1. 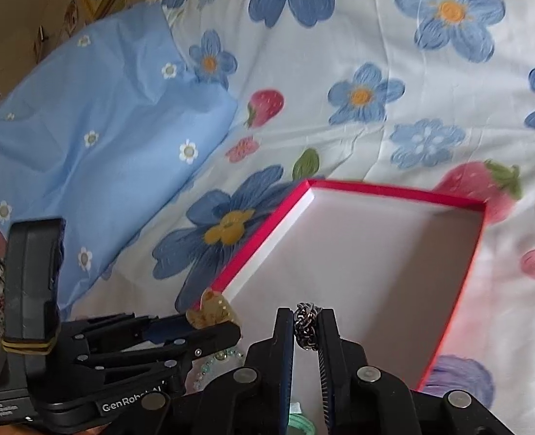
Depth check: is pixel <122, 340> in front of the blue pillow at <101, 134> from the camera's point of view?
Yep

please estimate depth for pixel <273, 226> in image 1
33.4 centimetres

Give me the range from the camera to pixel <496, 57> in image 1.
31.9 centimetres

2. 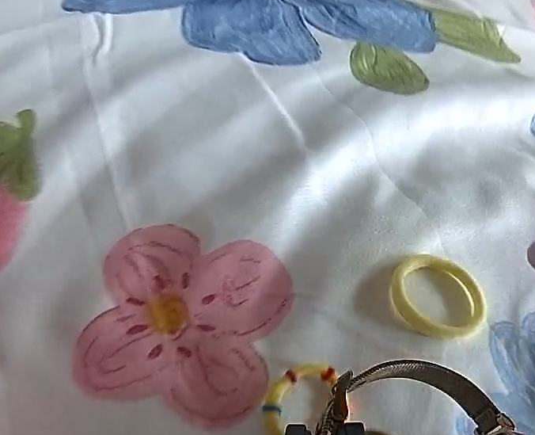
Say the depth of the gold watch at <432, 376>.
12.7 centimetres

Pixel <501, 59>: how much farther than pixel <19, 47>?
7.8 centimetres

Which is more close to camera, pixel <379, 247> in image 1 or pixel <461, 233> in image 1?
Pixel <461, 233> in image 1

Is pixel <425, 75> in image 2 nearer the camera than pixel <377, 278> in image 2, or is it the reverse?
Pixel <377, 278> in image 2

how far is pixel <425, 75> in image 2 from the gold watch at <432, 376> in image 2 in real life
21.6 centimetres

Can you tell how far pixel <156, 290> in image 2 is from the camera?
17.7 centimetres

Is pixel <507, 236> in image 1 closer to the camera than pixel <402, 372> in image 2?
Nope

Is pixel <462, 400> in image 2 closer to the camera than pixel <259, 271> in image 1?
Yep

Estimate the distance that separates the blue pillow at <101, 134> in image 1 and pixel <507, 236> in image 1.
85.1 centimetres

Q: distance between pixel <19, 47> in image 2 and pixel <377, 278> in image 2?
24.6 centimetres

